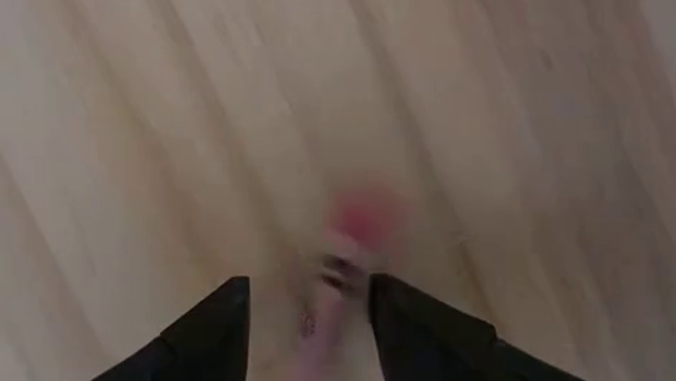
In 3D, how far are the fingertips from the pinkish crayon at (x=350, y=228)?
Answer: 2.0 centimeters
